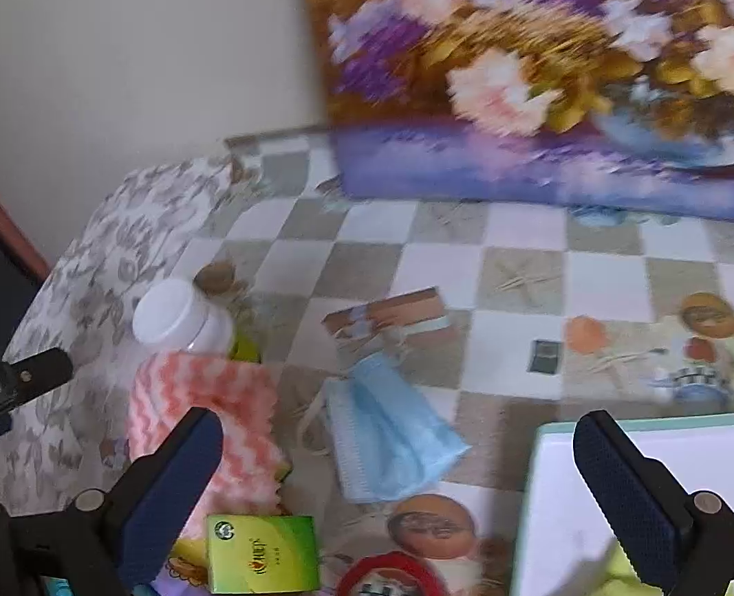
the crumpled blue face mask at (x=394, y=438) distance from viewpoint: 0.238 metres.
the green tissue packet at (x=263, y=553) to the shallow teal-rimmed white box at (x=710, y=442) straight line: 0.273 metres.
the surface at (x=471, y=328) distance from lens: 0.292 metres.
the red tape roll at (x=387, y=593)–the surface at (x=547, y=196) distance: 0.324 metres.
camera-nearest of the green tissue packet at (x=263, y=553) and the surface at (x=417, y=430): The green tissue packet at (x=263, y=553).
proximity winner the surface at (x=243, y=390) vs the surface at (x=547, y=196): The surface at (x=243, y=390).
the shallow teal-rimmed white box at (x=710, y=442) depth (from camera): 0.186 metres.
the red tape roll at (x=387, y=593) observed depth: 0.203 metres.
